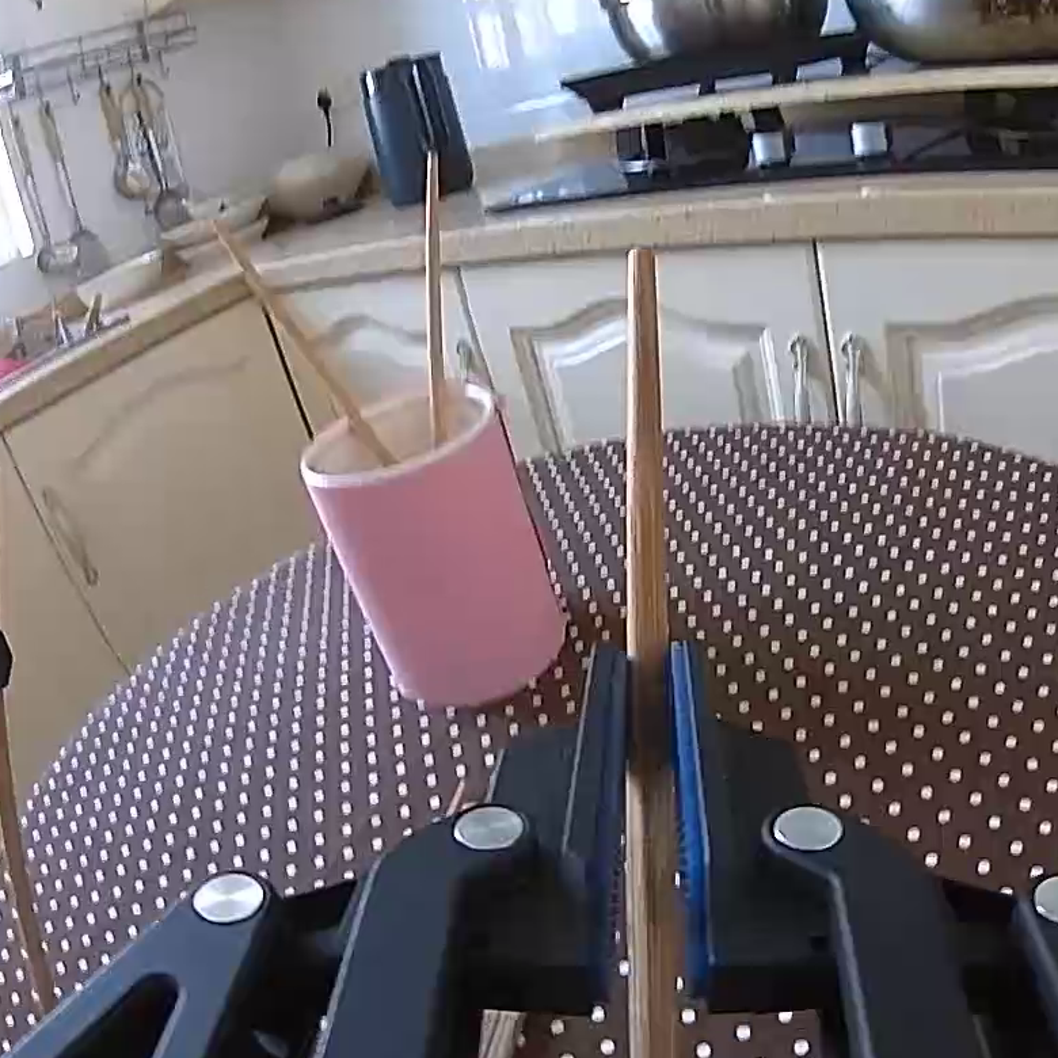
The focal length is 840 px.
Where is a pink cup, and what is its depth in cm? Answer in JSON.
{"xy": [434, 535], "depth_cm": 29.9}
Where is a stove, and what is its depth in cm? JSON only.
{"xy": [1051, 125], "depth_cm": 74.7}
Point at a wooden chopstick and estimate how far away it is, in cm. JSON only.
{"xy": [653, 921], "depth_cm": 10.6}
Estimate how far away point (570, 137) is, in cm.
138.7
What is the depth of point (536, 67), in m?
1.384
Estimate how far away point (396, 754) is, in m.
0.312
